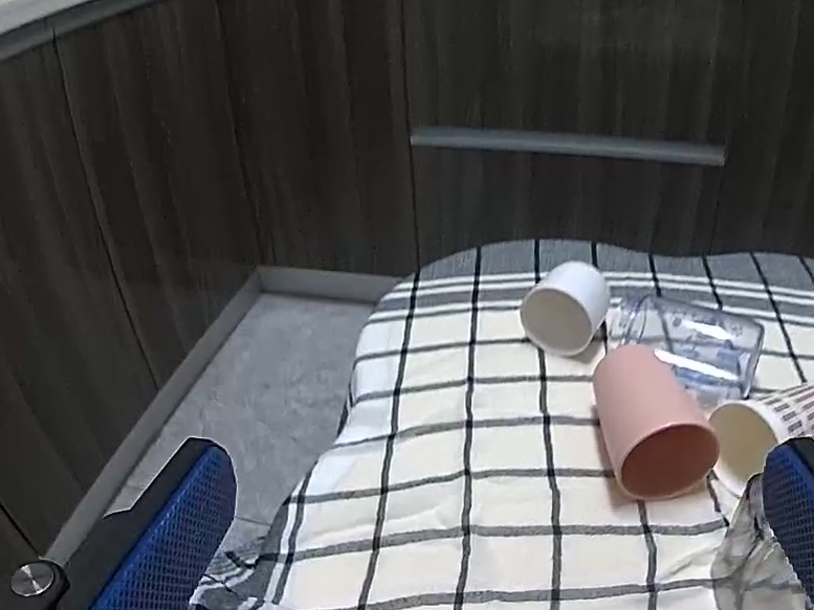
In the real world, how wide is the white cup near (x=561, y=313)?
Looks like 0.063 meters.
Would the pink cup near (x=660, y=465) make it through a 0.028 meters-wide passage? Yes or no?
No
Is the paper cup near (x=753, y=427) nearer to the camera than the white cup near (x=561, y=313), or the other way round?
Pretty sure it's the paper cup.
